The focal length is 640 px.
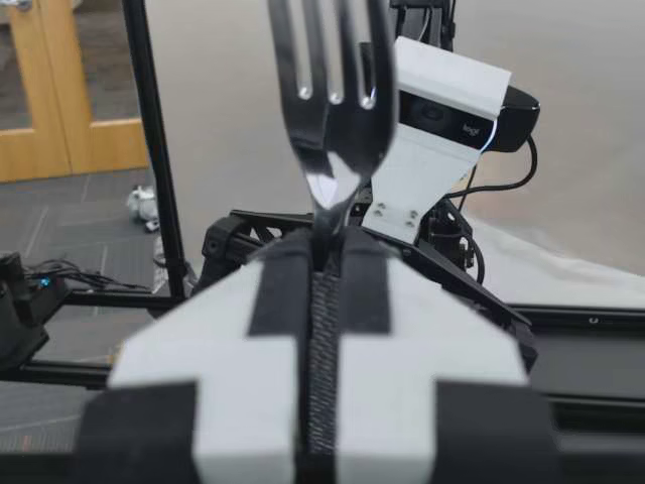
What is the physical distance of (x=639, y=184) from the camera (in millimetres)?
814

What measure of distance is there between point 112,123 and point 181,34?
3.233 metres

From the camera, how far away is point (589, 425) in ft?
2.005

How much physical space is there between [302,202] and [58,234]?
251.2cm

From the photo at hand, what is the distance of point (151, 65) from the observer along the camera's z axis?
2.324ft

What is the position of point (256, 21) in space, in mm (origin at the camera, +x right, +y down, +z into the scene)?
(-72, -264, 739)

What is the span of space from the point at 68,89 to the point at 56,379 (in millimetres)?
3238

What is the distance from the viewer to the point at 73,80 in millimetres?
3555

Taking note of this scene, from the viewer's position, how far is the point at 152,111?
29.15 inches

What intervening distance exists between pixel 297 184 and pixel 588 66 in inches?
15.21

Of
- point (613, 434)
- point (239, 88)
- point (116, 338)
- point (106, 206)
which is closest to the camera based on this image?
point (613, 434)

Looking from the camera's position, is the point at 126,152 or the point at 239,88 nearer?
the point at 239,88

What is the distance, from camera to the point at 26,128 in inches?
143.70

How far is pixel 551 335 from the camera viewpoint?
0.748 m

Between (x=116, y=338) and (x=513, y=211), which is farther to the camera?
(x=116, y=338)

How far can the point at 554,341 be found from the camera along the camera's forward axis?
0.737 meters

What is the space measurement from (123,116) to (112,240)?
47.78 inches

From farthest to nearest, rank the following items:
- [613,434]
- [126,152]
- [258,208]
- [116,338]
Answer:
[126,152]
[116,338]
[258,208]
[613,434]

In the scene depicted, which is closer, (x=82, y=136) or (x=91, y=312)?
(x=91, y=312)

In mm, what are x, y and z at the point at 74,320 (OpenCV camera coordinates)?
(-902, 254, 2366)

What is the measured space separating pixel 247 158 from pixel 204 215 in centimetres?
9.5

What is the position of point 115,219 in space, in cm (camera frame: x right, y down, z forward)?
(-101.4, -15.9, 320.1)

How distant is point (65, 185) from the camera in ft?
12.229
